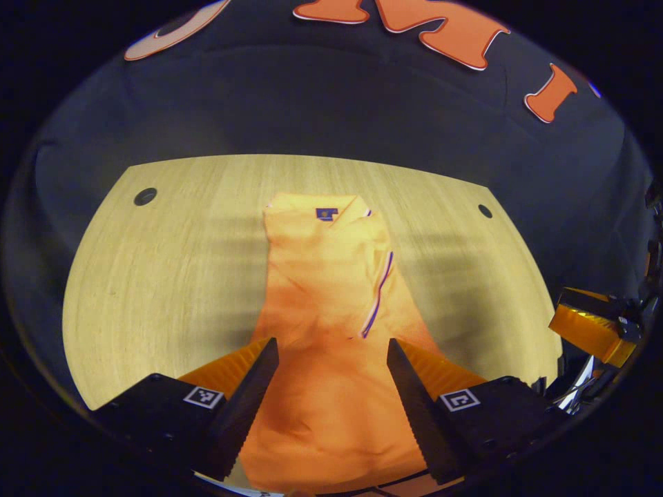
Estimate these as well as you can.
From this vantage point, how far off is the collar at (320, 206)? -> I'd estimate 0.389 metres.
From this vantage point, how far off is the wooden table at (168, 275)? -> I'd estimate 0.262 metres.
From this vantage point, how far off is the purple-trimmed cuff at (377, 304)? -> I'd estimate 0.296 metres.
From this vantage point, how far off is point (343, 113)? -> I'd estimate 0.372 metres.
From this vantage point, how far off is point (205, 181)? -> I'd estimate 0.391 metres.
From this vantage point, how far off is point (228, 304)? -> I'd estimate 0.262 metres.
